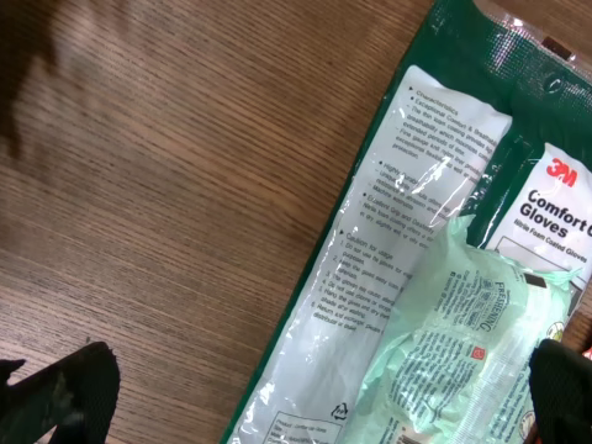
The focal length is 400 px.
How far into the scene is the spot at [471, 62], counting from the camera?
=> about 17.7 centimetres
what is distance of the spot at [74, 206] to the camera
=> about 17.6 centimetres
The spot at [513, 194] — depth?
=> about 17.5 centimetres
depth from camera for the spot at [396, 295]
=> about 18.3 centimetres
